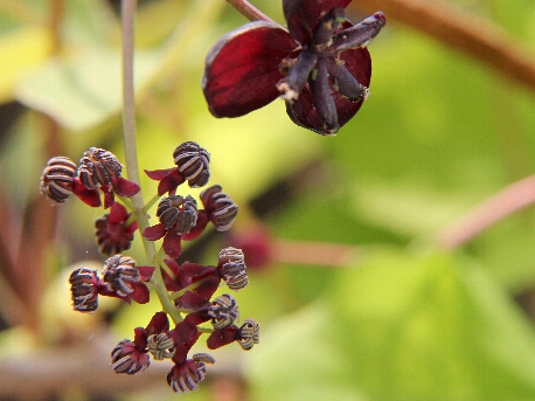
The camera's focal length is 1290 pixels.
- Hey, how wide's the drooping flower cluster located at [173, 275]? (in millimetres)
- 24 millimetres
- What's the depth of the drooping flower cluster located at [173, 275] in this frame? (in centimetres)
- 12.8 centimetres
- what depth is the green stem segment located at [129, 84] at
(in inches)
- 4.9 inches
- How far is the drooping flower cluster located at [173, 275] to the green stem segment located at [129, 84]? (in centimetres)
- 1.9 centimetres
